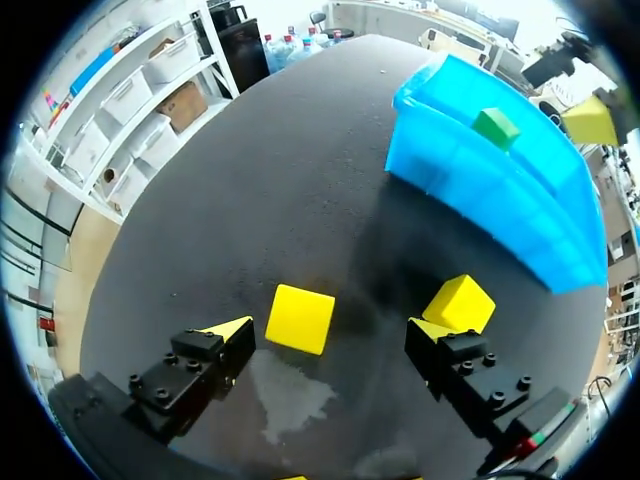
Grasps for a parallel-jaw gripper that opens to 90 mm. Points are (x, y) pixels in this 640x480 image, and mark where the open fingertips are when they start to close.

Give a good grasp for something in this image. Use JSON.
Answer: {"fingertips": [[264, 306], [348, 329]]}

